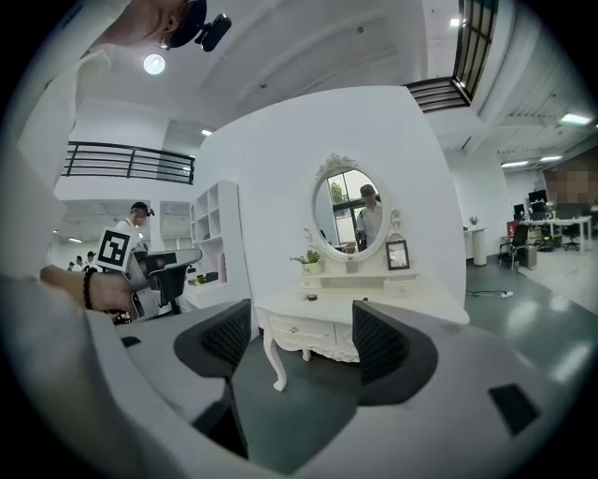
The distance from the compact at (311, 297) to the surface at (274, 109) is 186.5 cm.
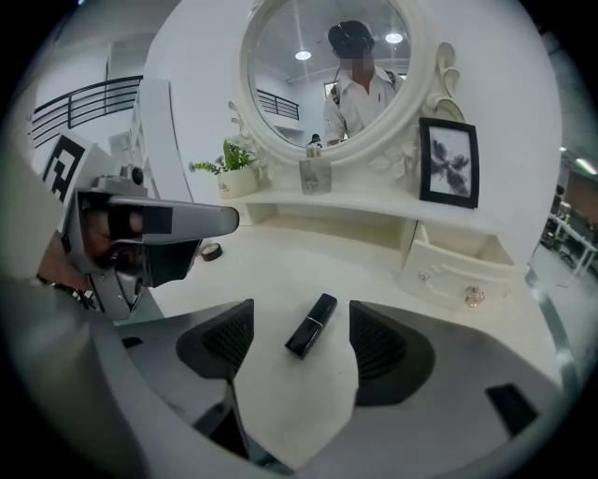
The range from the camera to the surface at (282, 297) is 19.0 cm.
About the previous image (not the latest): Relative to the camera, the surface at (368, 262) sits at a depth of 81.0 cm.
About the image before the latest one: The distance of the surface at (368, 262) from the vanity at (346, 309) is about 36.0 cm.
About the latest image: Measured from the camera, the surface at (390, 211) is 18.9 cm away.
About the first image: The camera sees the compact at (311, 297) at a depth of 72.9 cm.
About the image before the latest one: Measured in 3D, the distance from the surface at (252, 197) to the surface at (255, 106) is 401.9 cm.
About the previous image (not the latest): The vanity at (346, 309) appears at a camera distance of 56.8 cm.
